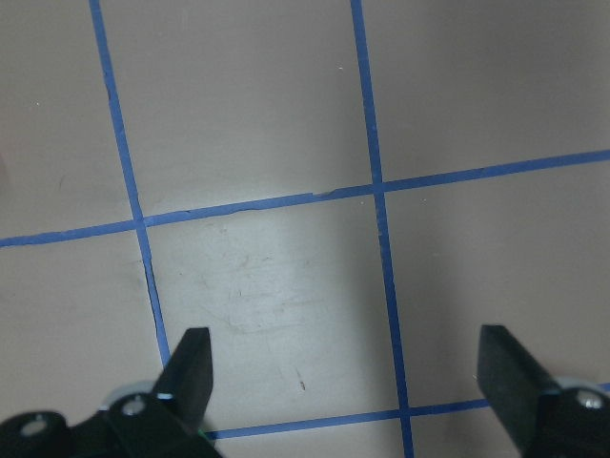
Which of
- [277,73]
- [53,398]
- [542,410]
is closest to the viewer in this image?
[542,410]

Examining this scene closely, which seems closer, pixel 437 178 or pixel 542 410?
pixel 542 410

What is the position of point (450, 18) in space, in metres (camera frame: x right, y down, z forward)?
(0.124, -0.189, 0.403)

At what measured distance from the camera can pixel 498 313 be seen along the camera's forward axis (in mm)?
446

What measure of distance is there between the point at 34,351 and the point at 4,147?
8.29 inches

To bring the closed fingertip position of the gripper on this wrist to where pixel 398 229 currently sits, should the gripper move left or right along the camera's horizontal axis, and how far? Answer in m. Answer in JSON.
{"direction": "right", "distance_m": 0.072}

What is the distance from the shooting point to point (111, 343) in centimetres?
46.1

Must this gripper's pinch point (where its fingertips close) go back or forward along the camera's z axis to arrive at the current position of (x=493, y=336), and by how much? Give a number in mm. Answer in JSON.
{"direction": "back", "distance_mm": 26}

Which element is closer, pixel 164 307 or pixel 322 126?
pixel 322 126

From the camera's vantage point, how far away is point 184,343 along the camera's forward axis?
0.426ft

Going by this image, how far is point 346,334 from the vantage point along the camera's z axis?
454 millimetres

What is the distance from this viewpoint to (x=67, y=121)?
16.77 inches

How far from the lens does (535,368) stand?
0.114m

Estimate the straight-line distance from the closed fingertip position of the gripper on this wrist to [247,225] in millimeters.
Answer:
292

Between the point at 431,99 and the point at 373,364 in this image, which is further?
the point at 373,364

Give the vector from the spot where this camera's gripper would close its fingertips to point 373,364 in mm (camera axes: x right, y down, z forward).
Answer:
(50, 102, 299)

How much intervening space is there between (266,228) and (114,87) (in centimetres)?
19.5

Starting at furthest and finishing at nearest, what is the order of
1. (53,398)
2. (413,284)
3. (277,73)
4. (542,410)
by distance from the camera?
(53,398), (413,284), (277,73), (542,410)

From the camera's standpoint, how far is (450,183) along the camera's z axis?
0.427 m

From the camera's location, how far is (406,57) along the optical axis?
1.342ft

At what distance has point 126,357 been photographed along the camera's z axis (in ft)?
1.521

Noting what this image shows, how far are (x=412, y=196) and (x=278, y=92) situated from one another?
16.0 centimetres

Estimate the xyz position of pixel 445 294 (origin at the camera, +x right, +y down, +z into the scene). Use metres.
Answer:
(0.132, 0.067, 0.444)

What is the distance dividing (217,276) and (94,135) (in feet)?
0.588

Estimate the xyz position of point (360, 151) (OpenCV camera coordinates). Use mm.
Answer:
(45, -72, 424)

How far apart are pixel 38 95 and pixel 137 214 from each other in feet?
0.472

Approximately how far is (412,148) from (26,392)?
1.557 feet
